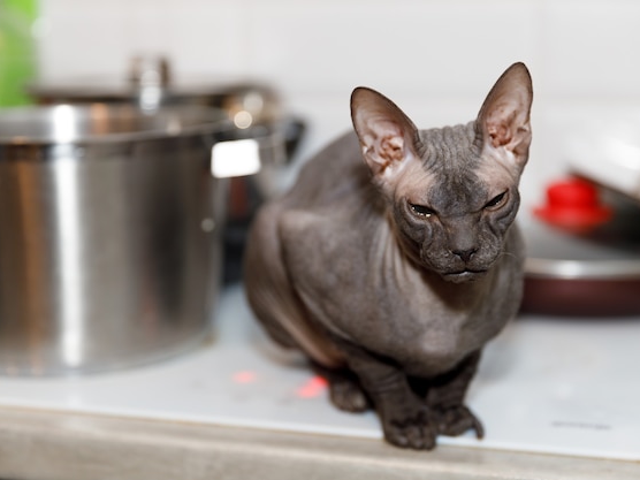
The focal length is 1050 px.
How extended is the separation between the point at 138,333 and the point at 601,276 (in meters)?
0.46

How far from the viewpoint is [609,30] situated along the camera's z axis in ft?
4.00

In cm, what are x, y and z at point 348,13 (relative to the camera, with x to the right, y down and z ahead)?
(4, -28, 131)

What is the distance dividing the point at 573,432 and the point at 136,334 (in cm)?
40

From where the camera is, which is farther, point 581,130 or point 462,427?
point 581,130

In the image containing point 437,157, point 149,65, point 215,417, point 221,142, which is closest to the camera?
point 437,157

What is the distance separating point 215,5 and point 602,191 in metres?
0.56

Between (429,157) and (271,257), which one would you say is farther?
(271,257)

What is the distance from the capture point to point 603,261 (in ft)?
3.45

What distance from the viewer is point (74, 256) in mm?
930

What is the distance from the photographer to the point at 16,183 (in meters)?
0.91

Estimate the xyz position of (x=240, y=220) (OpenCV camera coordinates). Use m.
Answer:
(-0.09, -0.02, 1.20)

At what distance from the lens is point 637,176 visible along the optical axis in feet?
3.58

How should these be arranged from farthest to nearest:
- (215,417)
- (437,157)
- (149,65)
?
1. (149,65)
2. (215,417)
3. (437,157)

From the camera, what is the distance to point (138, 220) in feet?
3.11

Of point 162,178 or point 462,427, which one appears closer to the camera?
point 462,427

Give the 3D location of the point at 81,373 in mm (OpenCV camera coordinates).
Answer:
(-219, 122, 962)

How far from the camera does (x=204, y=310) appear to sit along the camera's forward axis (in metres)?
1.05

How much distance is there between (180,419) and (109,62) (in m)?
0.72

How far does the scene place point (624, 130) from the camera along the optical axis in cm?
124

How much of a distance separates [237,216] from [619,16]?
50cm

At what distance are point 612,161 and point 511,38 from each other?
8.1 inches

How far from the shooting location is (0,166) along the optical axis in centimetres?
91
